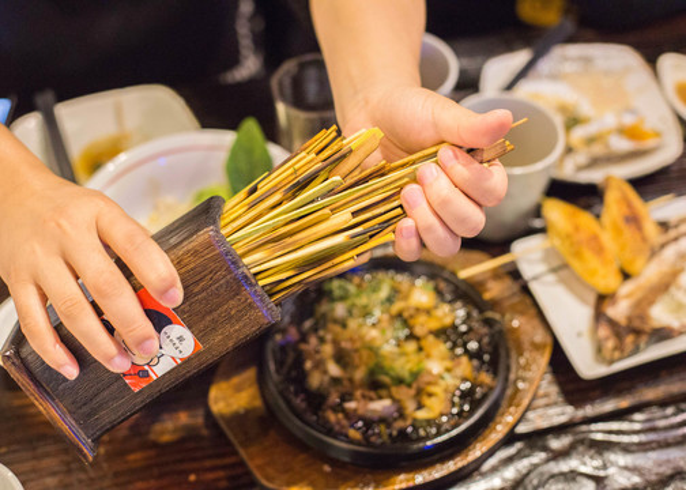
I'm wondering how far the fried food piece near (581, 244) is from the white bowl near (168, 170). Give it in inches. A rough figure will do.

Approximately 14 inches.

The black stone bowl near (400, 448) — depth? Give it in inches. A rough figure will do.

It's about 22 inches away.

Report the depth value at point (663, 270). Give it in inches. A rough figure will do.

Somewhere near 25 inches.

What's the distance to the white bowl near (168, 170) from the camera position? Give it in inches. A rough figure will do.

I'd say 28 inches.

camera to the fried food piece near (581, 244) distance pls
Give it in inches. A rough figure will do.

25 inches from the camera.

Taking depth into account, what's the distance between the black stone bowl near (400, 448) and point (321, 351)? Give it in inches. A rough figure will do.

My estimate is 4 inches.

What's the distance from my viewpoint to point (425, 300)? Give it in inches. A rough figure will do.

I'd estimate 25 inches.

